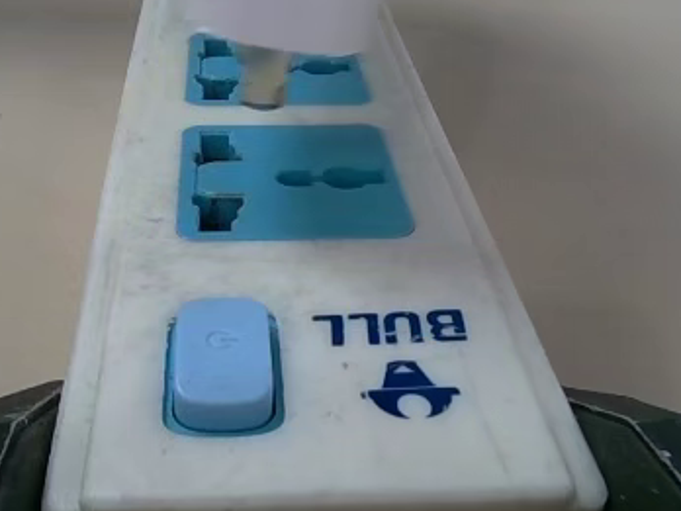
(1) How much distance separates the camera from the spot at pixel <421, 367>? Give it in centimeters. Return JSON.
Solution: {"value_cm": 8.5}
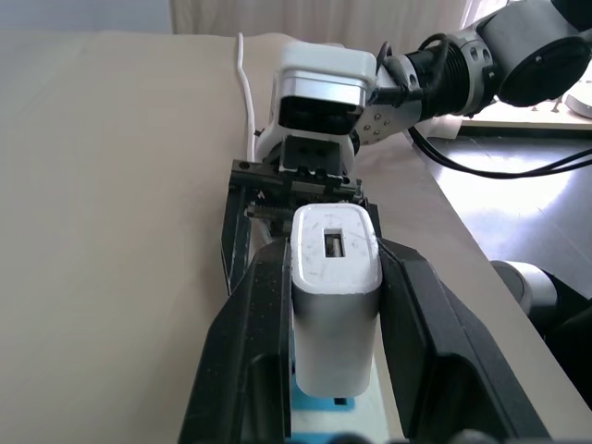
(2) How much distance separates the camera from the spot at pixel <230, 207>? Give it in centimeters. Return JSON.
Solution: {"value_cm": 19.5}
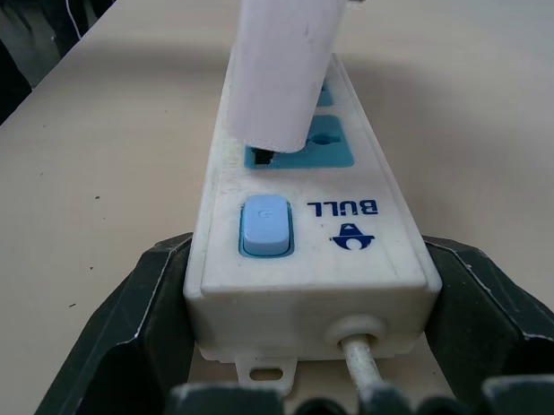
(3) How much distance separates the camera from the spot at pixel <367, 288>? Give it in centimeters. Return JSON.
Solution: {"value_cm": 7.2}
